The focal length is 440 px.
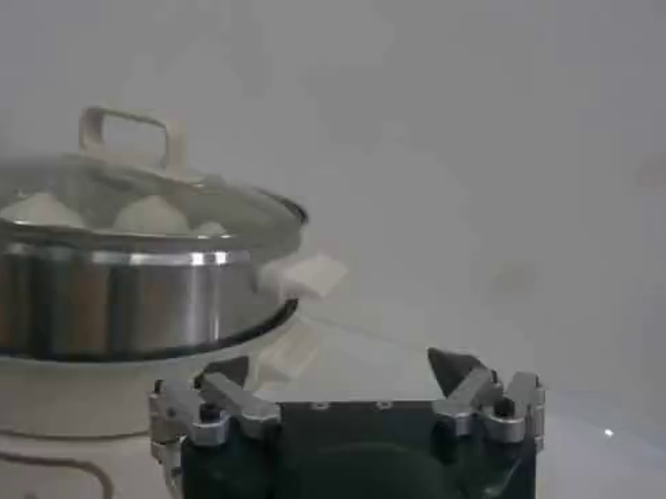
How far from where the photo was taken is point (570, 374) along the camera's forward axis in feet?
2.067

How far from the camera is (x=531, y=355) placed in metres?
0.643

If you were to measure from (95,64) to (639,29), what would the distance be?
79.0cm

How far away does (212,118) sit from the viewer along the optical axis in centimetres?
69.8

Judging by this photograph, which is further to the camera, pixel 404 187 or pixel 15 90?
pixel 15 90

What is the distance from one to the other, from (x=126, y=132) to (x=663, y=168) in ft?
2.573

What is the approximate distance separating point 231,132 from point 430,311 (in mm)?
414

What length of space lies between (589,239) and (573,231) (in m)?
0.023

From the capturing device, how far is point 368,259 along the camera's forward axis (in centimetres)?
67.5

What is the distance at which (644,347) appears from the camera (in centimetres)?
59.2

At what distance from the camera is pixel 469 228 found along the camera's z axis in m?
0.625

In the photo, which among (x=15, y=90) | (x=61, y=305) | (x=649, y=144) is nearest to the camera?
(x=61, y=305)

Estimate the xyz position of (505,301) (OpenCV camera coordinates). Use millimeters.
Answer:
(245, 75, 635)

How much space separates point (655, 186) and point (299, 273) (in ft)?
1.634

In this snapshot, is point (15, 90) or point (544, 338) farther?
point (15, 90)

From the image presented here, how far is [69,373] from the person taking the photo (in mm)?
232

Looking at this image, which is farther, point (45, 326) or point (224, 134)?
point (224, 134)

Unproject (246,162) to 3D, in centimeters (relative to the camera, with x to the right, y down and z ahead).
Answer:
(-13.8, -13.8, 69.7)

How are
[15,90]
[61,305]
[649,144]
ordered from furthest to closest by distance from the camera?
1. [15,90]
2. [649,144]
3. [61,305]

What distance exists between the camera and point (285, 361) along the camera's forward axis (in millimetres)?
304

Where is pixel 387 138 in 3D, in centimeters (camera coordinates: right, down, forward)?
(7.6, -15.5, 62.9)

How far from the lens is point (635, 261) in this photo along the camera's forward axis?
0.574 meters

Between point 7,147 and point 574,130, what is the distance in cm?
94.9
